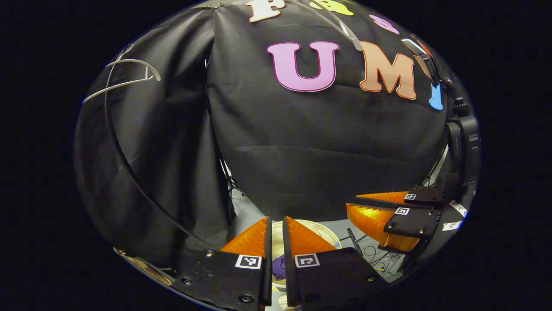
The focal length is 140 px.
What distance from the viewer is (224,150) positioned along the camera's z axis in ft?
2.36

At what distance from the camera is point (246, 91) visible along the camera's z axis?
544 mm

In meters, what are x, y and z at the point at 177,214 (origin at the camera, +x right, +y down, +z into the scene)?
(-0.497, 0.333, 0.506)

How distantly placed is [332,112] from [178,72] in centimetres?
70.2

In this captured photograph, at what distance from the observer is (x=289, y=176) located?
65.8 cm

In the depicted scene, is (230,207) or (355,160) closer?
(355,160)

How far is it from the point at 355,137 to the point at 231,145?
59.6 centimetres

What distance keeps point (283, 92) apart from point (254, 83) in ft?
0.47

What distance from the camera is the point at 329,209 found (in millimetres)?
727

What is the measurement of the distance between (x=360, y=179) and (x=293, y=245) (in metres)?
0.65

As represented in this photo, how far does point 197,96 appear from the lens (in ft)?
1.74

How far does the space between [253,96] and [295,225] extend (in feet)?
1.90

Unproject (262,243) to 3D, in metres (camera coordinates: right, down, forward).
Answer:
(-0.010, 0.078, 0.088)

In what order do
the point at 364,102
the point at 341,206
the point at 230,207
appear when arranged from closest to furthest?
the point at 364,102, the point at 341,206, the point at 230,207

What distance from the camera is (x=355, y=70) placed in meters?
0.38

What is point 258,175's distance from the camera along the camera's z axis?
0.71 meters

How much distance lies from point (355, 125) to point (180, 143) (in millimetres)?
759

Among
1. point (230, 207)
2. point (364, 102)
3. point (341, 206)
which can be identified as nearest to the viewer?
point (364, 102)

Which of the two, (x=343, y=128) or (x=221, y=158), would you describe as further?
(x=221, y=158)

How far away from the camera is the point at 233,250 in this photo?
75 millimetres

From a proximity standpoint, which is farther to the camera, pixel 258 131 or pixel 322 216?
pixel 322 216

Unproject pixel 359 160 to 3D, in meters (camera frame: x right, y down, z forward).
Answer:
(0.384, 0.017, 0.553)

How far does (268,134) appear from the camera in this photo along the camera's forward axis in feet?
1.98
